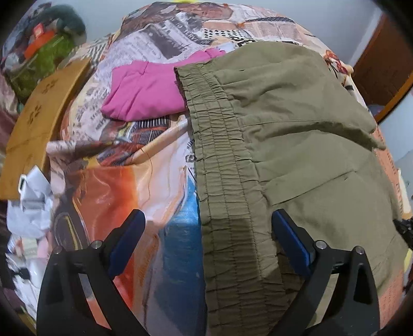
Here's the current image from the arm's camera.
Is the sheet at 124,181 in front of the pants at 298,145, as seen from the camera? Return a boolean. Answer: false
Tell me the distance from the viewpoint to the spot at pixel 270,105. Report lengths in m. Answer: 0.173 metres or so.
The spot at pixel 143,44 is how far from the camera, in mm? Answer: It's 303 millimetres away.
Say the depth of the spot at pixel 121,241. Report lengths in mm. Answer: Approximately 71 millimetres.
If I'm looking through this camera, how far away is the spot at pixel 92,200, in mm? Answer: About 157 millimetres.
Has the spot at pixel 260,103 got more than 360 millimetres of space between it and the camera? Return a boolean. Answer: false
